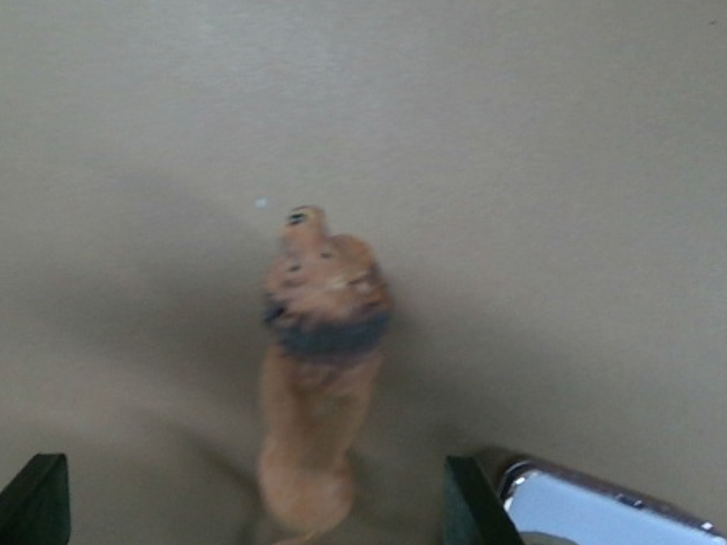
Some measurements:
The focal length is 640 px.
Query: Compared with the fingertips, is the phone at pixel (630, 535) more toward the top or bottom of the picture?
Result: Bottom.
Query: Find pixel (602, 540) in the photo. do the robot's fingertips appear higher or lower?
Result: Higher.
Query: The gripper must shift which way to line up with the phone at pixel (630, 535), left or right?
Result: Right.
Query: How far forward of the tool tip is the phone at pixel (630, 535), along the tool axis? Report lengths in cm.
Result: 4.7 centimeters.
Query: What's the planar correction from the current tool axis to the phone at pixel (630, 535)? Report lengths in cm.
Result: 12.3 centimeters to the right and 4.6 centimeters down.
